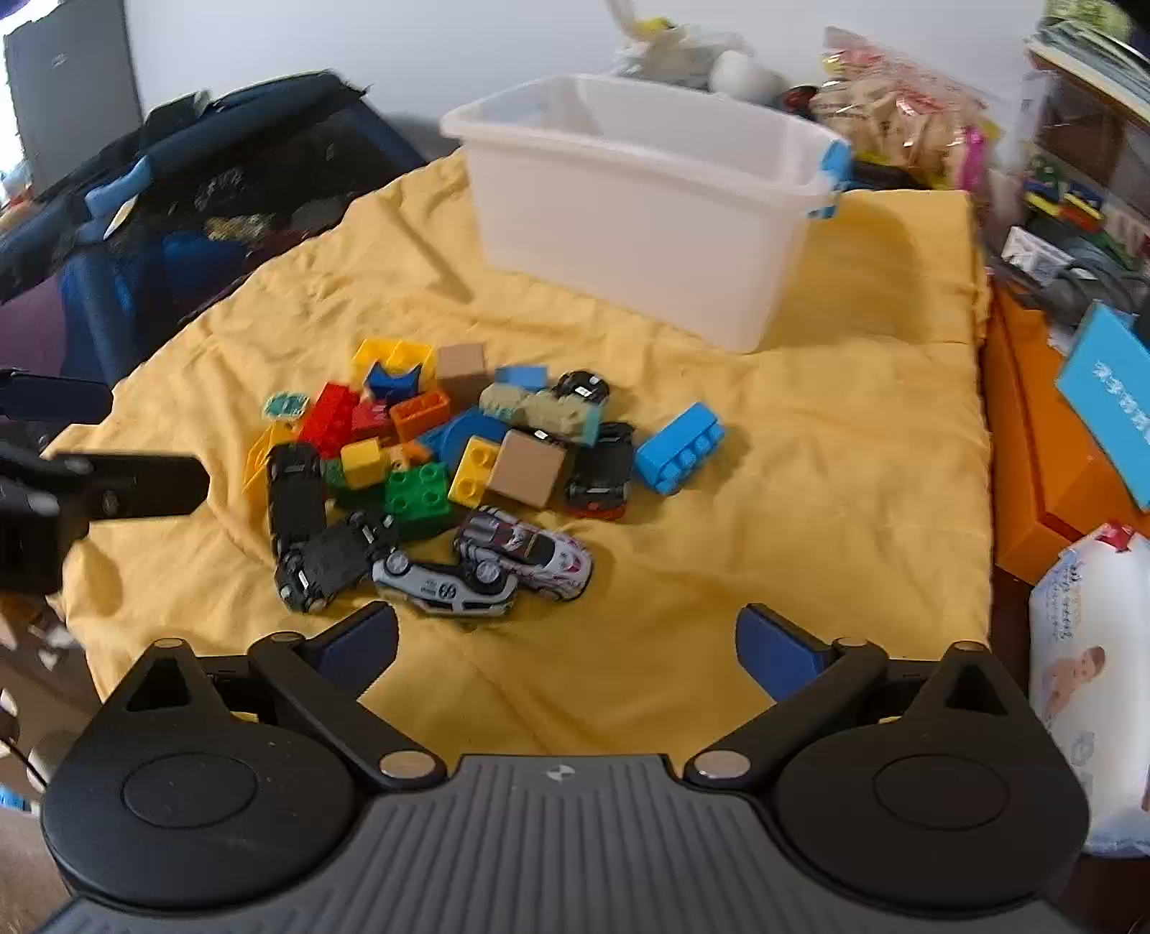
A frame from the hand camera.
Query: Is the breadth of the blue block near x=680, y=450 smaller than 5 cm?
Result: Yes.
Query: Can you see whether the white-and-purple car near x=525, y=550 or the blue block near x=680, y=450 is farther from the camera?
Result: blue block
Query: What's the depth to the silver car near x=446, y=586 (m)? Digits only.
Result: 0.21
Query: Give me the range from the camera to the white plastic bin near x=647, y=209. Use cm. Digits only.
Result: 29
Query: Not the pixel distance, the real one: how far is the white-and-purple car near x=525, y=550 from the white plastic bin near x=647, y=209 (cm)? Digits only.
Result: 21
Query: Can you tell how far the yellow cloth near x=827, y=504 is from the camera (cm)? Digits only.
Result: 26
